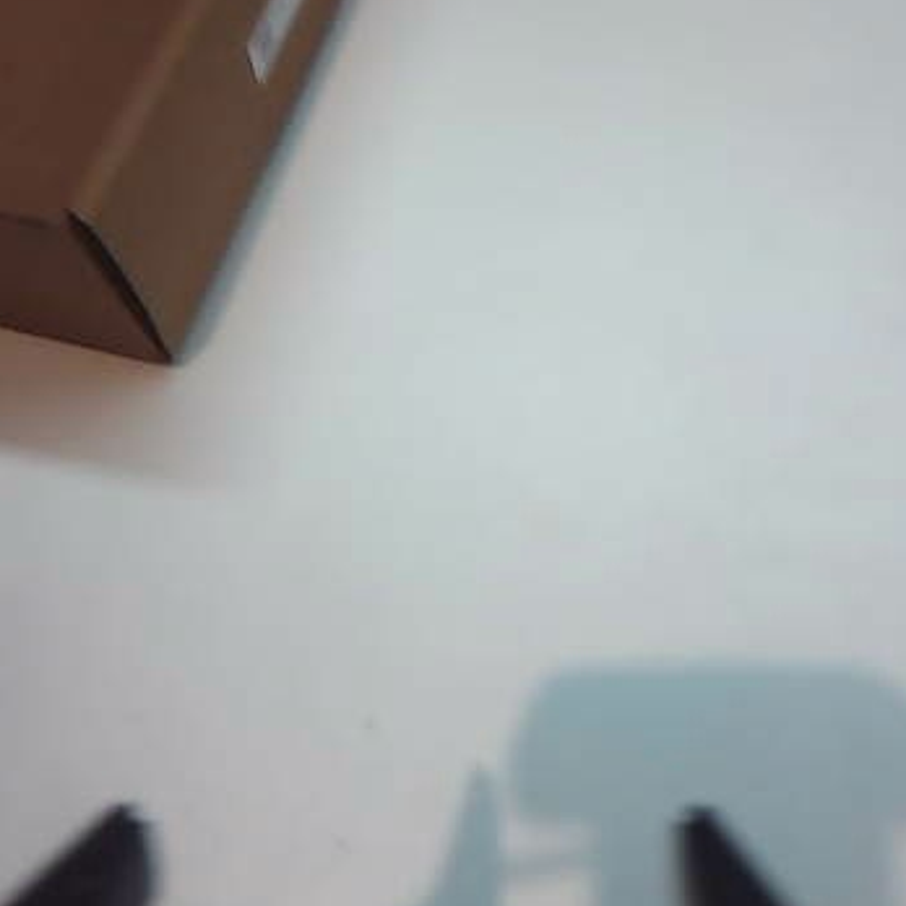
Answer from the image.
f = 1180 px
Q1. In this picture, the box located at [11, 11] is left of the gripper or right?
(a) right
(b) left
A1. b

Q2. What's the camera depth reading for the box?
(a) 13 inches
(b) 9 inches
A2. a

